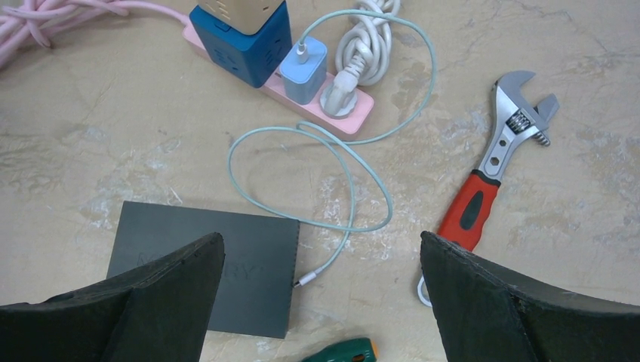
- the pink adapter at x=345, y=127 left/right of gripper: right
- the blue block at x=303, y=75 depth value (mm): 267
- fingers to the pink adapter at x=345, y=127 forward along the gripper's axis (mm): 164
